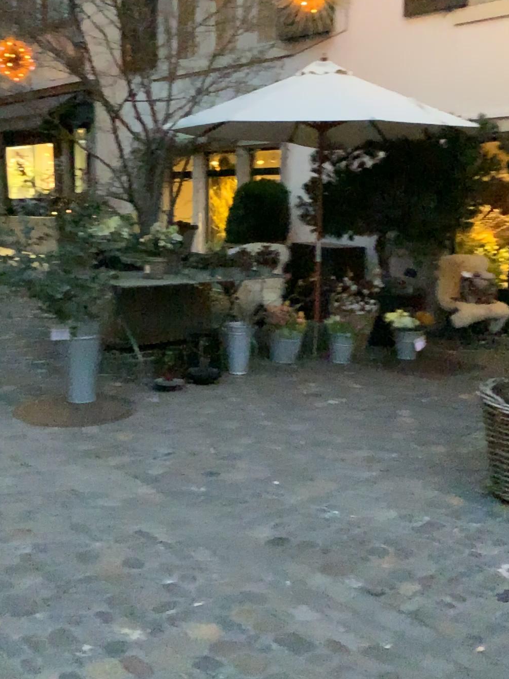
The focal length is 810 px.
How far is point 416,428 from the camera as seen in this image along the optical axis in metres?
4.86

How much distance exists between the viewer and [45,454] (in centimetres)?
410

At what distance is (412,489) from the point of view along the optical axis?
3884mm

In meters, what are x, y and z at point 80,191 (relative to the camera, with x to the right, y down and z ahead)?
(-1.06, -0.90, 4.92)

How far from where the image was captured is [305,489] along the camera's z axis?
151 inches

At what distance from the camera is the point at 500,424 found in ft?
12.1

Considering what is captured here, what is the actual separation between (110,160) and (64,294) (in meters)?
0.84

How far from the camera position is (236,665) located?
2342 mm

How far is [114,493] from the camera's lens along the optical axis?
366cm

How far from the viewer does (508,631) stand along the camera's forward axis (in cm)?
267

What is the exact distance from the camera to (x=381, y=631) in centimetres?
262

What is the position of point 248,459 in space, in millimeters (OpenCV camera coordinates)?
(-33, 620, 4214)

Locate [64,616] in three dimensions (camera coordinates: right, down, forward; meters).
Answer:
(-0.60, 0.87, 2.57)

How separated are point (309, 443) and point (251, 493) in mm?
802
